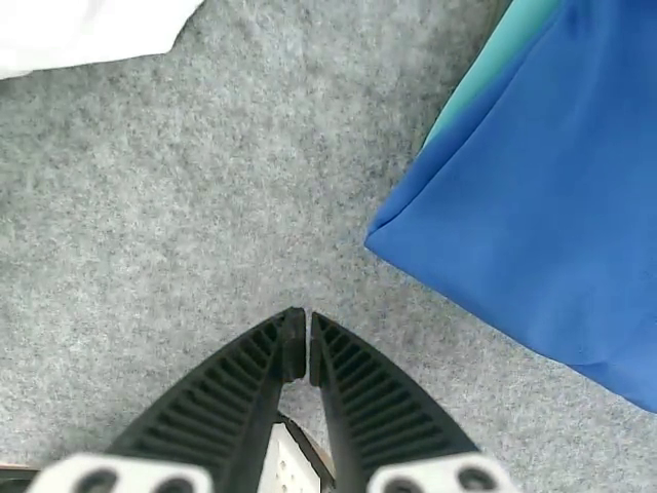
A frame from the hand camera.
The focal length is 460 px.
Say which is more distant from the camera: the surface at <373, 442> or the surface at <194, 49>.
The surface at <194, 49>

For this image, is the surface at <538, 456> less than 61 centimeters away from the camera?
Yes

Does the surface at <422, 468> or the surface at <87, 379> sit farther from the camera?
The surface at <87, 379>

